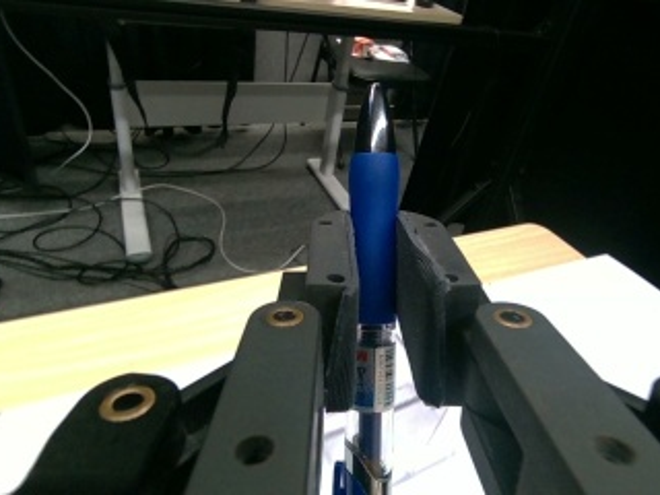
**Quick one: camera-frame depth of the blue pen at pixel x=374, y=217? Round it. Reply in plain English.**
From the viewpoint of this photo, the blue pen at pixel x=374, y=217 is 0.1 meters away.

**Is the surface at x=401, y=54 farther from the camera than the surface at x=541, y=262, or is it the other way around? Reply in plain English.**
Between the surface at x=541, y=262 and the surface at x=401, y=54, the one that lies farther from the camera is the surface at x=401, y=54.

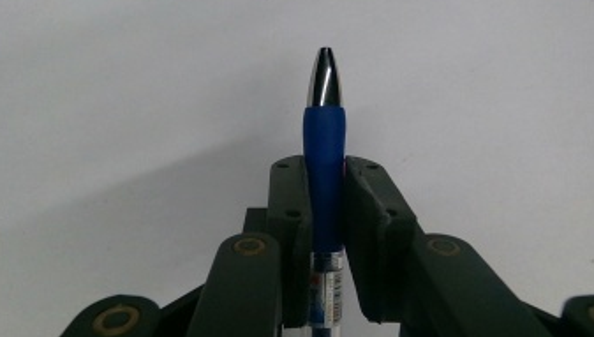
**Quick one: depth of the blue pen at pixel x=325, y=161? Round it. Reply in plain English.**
From the viewpoint of this photo, the blue pen at pixel x=325, y=161 is 0.1 meters away.

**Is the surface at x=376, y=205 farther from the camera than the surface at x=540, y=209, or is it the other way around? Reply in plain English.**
Between the surface at x=540, y=209 and the surface at x=376, y=205, the one that lies farther from the camera is the surface at x=540, y=209.

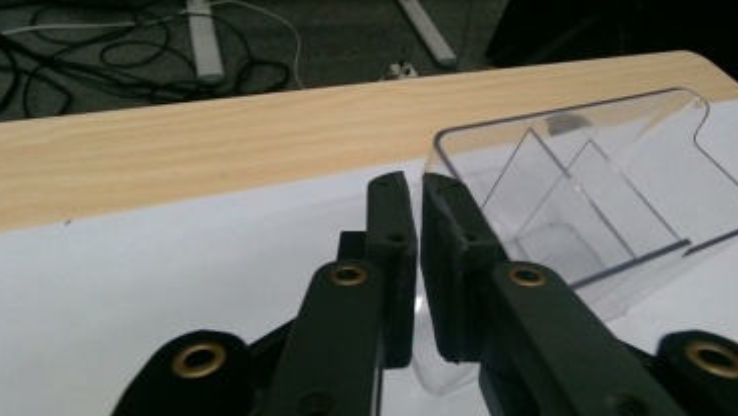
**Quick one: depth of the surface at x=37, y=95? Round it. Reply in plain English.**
From the viewpoint of this photo, the surface at x=37, y=95 is 1.1 meters away.

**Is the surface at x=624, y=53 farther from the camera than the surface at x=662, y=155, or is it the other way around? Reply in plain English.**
Between the surface at x=662, y=155 and the surface at x=624, y=53, the one that lies farther from the camera is the surface at x=624, y=53.

